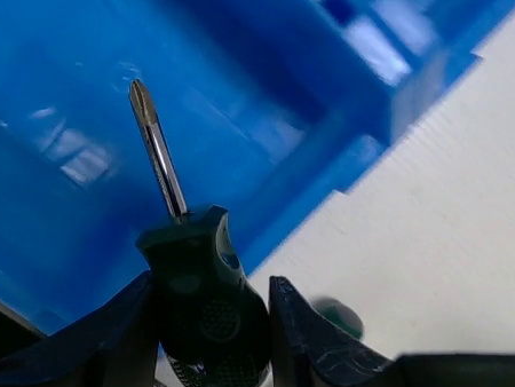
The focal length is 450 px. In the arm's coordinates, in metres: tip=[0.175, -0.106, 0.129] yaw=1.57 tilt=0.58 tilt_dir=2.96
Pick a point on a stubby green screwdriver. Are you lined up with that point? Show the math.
Stubby green screwdriver: at (213, 317)
Going straight down, the gripper lands at: (215, 283)
Offset right in the image ~ -0.002 m
Offset up in the image ~ -0.001 m
Image right, in the arm's axes = (cos(yaw), sin(yaw)) = (cos(1.57), sin(1.57)) = (0.001, 1.000)
Image up, in the arm's axes = (-sin(yaw), cos(yaw)) = (-1.000, 0.001)
Move = offset right * image right + offset up * image up = -0.002 * (0.001, 1.000) + (-0.001) * (-1.000, 0.001) = (0.001, -0.002) m
Goal = tip + move = (0.175, -0.106) + (0.001, -0.002) = (0.176, -0.108) m
Distance to move = sqrt(0.001**2 + (-0.002)**2) = 0.002 m
Lined up (within 0.02 m)? 0.002 < 0.02, so yes
